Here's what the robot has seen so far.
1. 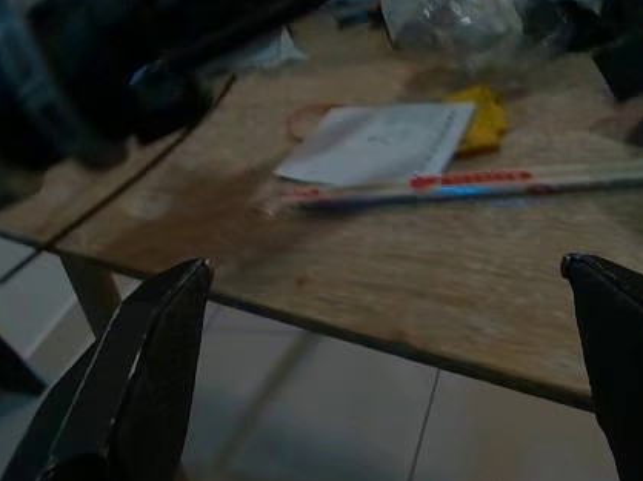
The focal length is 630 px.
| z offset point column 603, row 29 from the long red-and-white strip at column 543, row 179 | 5cm |
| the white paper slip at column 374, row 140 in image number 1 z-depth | 30cm |
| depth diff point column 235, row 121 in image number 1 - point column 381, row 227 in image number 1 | 13cm |
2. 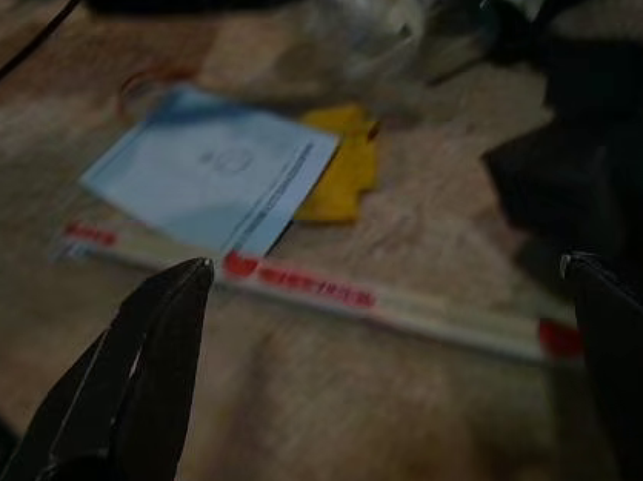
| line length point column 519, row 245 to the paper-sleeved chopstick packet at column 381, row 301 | 4cm |
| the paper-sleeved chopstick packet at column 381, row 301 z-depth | 17cm |
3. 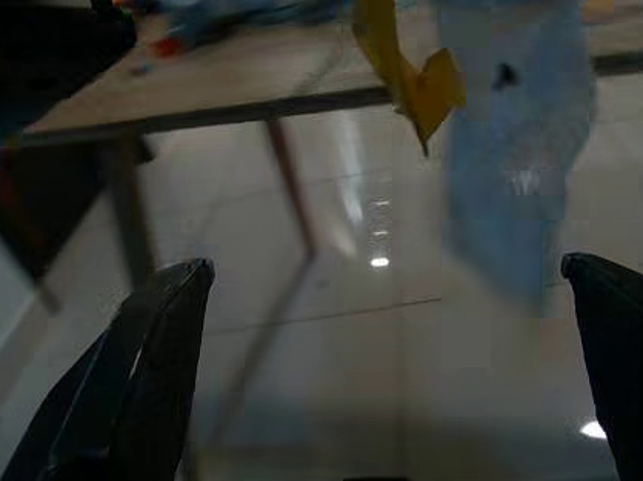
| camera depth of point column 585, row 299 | 10cm |
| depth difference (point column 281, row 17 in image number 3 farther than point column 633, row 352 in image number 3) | 63cm |
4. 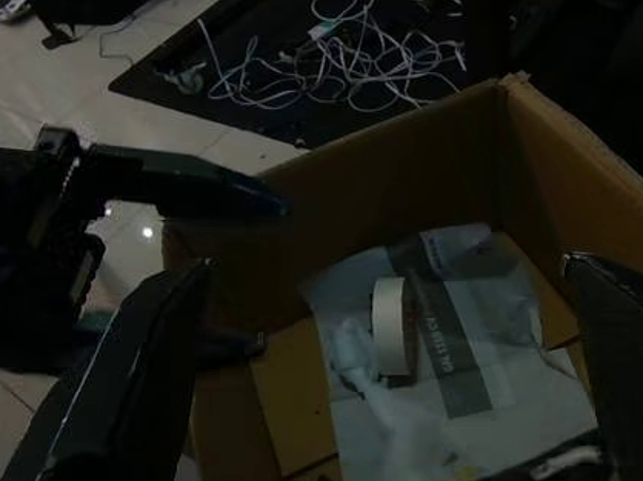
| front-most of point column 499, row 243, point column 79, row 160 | point column 79, row 160 |
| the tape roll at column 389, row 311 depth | 48cm |
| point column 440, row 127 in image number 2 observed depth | 21cm |
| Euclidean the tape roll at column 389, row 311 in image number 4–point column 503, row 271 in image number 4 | 10cm |
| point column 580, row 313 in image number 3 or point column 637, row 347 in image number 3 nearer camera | point column 637, row 347 in image number 3 |
